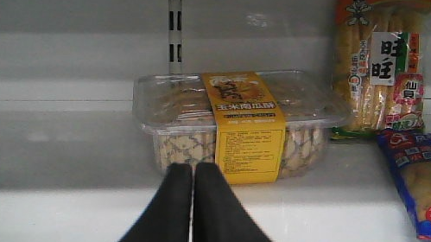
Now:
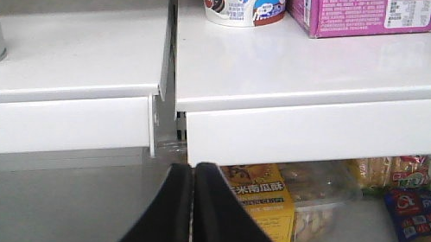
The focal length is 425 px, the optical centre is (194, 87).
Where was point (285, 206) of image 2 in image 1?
[277, 120]
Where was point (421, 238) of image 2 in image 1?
[413, 165]
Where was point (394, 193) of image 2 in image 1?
[386, 133]
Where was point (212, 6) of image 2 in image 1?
out of view
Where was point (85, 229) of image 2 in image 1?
[71, 156]
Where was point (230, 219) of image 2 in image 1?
on the gripper
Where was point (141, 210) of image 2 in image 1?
[130, 144]
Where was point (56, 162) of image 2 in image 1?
[45, 104]
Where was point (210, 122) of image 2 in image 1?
out of view
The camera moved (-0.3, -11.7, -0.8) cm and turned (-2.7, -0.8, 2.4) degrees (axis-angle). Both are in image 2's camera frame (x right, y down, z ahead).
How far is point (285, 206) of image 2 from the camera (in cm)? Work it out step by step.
Same point in image 1: (277, 120)
Lens distortion: small
Corrected for the turn = (277, 120) rotated by (2.7, 0.8, -2.4) degrees = (284, 96)
Parallax in y = 96 − 206 = -110 px
Pixels from centre = 96 − 87 = 9 px
Depth = (focal length × move down − pixels from centre × move ahead) / parallax = (425 × (-11.7) − 9 × (-0.8)) / (-110) = (-4972.5 − (-7.2)) / (-110) = -4965.3 / (-110) = 45.1 cm
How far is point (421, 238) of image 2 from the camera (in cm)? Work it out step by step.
Same point in image 1: (413, 165)
Lens distortion: small
Corrected for the turn = (413, 165) rotated by (2.7, 0.8, -2.4) degrees = (422, 136)
Parallax in y = 136 − 238 = -102 px
Pixels from centre = 136 − 87 = 49 px
Depth = (focal length × move down − pixels from centre × move ahead) / parallax = (425 × (-11.7) − 49 × (-0.8)) / (-102) = (-4972.5 − (-39.2)) / (-102) = -4933.3 / (-102) = 48.4 cm
